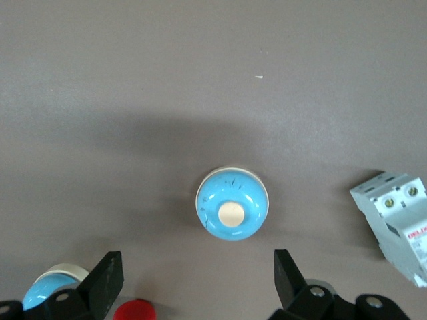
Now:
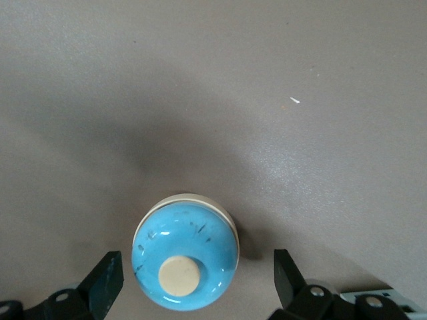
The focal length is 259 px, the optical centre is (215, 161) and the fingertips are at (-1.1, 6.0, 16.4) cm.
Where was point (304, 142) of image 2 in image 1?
[278, 100]
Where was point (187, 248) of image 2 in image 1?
[228, 196]
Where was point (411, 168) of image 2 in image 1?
[360, 84]
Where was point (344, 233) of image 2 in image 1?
[333, 149]
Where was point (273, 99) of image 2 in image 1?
[244, 82]
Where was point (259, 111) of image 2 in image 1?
[239, 94]
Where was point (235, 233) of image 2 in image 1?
[258, 178]
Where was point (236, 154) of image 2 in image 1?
[236, 129]
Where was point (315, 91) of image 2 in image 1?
[270, 64]
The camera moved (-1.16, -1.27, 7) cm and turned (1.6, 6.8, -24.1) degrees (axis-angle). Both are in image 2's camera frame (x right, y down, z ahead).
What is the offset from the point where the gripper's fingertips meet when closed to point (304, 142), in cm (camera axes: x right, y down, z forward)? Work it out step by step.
Match in image 1: (278, 100)
Lens distortion: small
With the camera's turn undone = (278, 100) rotated by (-1.6, -6.8, 24.1) degrees = (264, 133)
Disparity in x = 264 - 304 = -40 px
Pixels from centre = 264 - 215 = 49 px
Depth = (focal length * move right - pixels from centre * move ahead) / disparity = (259 * (-1.16) - 49 * 7) / (-40) = (-300.44 - 343) / (-40) = -643.44 / (-40) = 16.1 cm
Right of the camera = (x - centre x) * depth / focal length = (304 - 215) * 16.1 / 259 = 5.5 cm
Down from the camera = (y - centre y) * depth / focal length = (142 - 161) * 16.1 / 259 = -1.2 cm
Offset = (right, down, depth) - fingertips = (5.5, -1.2, 16.1) - (-1.1, 6.0, 16.4) = (6.6, -7.2, -0.3) cm
Between the fingers? no
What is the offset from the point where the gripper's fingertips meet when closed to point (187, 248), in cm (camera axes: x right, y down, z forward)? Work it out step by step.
Match in image 1: (228, 196)
Lens distortion: small
With the camera's turn undone = (228, 196) rotated by (-1.6, -6.8, 24.1) degrees = (181, 199)
Disparity in y = 199 - 248 = -49 px
Pixels from centre = 199 - 161 = 38 px
Depth = (focal length * move down - pixels from centre * move ahead) / disparity = (259 * (-1.27) - 38 * 7) / (-49) = (-328.93 - 266) / (-49) = -594.93 / (-49) = 12.1 cm
Right of the camera = (x - centre x) * depth / focal length = (187 - 215) * 12.1 / 259 = -1.3 cm
Down from the camera = (y - centre y) * depth / focal length = (248 - 161) * 12.1 / 259 = 4.1 cm
Offset = (right, down, depth) - fingertips = (-1.3, 4.1, 12.1) - (-1.1, 6.0, 16.4) = (-0.2, -1.9, -4.3) cm
Between the fingers? no
